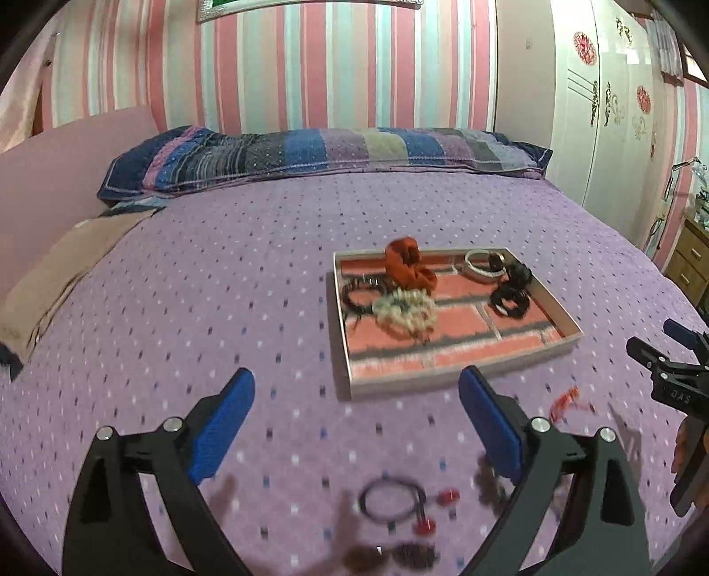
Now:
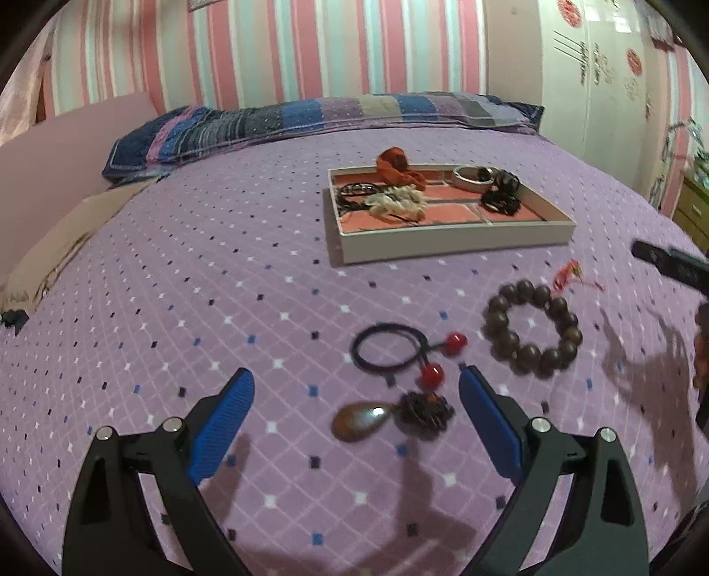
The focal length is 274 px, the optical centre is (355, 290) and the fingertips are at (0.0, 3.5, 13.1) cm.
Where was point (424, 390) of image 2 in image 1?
[419, 539]
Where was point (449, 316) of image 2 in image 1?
[448, 467]
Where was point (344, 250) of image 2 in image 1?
[351, 383]
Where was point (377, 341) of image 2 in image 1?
[382, 493]
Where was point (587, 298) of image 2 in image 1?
[578, 424]
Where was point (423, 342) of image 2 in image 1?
[422, 495]
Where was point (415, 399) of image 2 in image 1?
[411, 550]
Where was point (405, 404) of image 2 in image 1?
[402, 551]
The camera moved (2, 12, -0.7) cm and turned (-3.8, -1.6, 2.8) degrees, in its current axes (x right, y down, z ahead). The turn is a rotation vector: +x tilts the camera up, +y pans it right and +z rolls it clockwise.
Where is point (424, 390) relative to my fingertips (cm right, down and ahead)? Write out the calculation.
In image 1: (419, 539)
Lens distortion: too large to triangulate
Depth ≈ 17.0 cm
Right of the camera ≈ 4.6 cm
Down from the camera ≈ 6.7 cm
From the fingertips = (right, down, depth) − fingertips = (4.6, 6.7, 17.0) − (0.0, 3.5, 13.1) = (4.6, 3.2, 3.9) cm
Would closing now pinch that exact spot? no
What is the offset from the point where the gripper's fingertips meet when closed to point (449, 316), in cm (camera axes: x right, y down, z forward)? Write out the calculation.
In image 1: (448, 467)
Lens distortion: too large to triangulate
Depth ≈ 21.5 cm
Right of the camera ≈ 7.8 cm
Down from the camera ≈ 2.1 cm
From the fingertips = (right, down, depth) − fingertips = (7.8, 2.1, 21.5) − (0.0, 3.5, 13.1) = (7.8, -1.4, 8.4) cm
Would closing now pinch that exact spot? no
